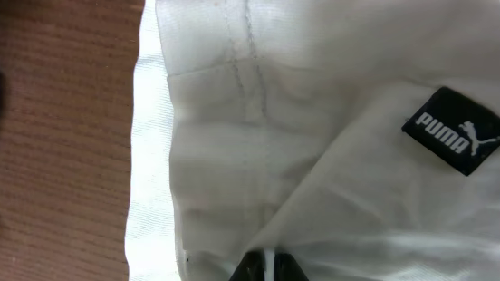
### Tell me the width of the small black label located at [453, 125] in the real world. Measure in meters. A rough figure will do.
approx. 0.02 meters

